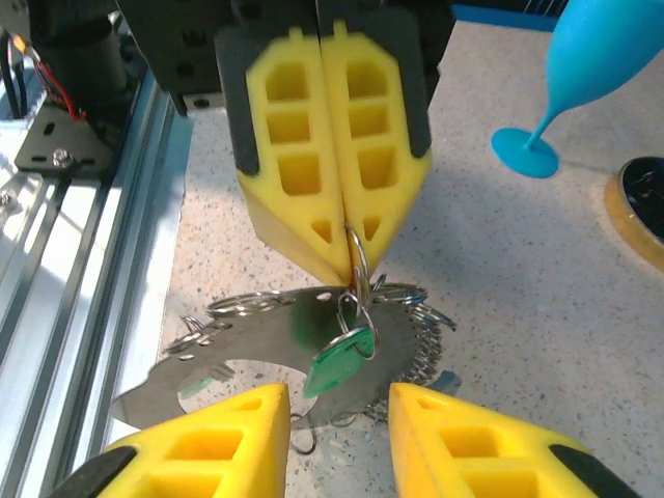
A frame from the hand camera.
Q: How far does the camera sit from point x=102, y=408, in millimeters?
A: 235
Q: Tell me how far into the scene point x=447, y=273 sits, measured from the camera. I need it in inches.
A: 12.7
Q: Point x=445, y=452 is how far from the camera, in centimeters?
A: 6.2
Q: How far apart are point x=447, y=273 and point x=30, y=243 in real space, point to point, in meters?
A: 0.304
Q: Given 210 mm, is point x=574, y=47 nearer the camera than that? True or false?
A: false
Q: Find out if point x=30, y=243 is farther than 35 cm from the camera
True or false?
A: false
